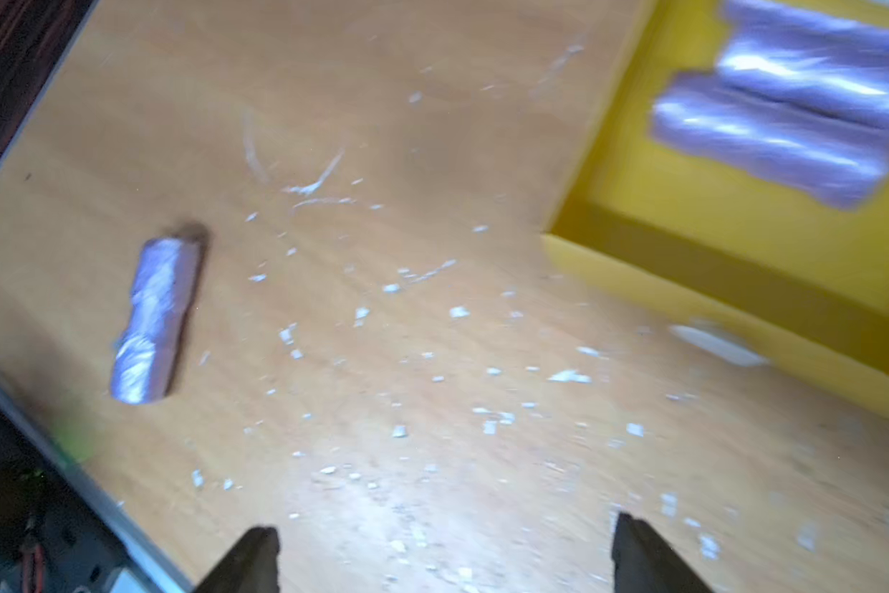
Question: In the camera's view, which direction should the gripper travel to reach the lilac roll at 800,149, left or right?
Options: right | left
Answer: right

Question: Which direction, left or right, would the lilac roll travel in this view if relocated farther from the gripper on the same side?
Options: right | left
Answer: right

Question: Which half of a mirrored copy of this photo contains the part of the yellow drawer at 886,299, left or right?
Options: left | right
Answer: left

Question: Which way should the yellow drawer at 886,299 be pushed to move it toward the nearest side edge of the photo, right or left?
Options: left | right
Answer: right

